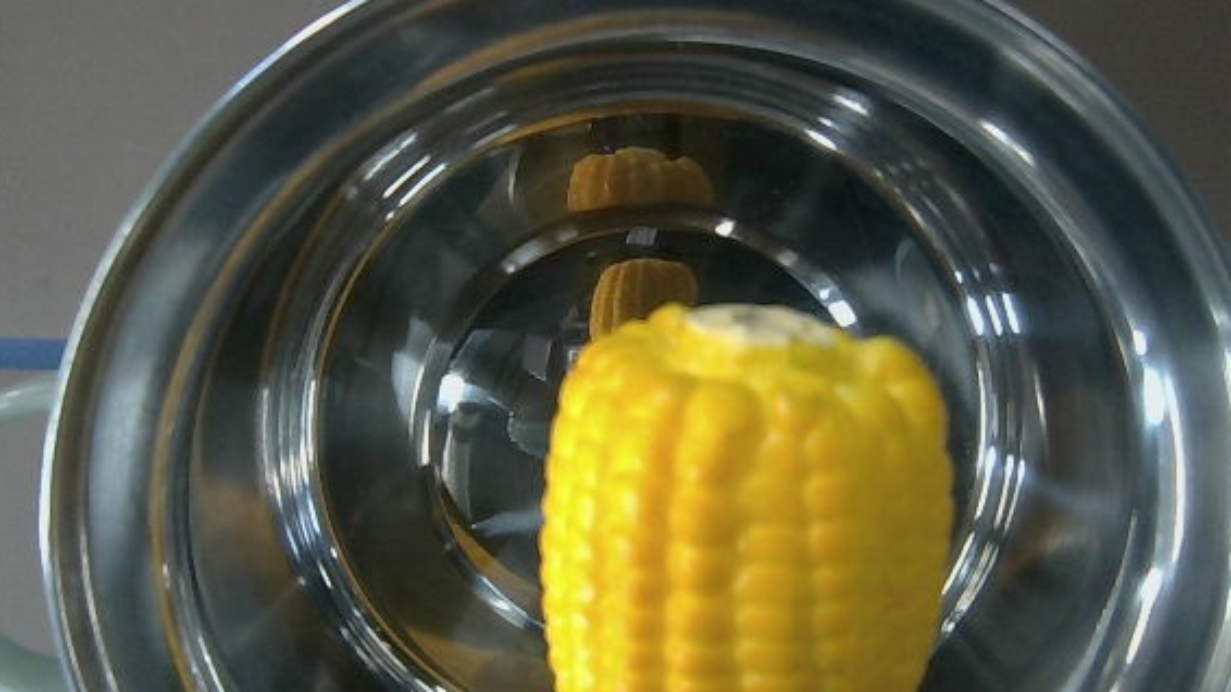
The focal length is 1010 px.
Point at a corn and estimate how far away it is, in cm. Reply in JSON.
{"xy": [747, 527], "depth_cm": 10.7}
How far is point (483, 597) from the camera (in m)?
0.298
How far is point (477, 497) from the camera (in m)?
0.294
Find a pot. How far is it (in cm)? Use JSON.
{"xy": [331, 331], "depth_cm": 26.1}
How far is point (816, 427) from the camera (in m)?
0.108
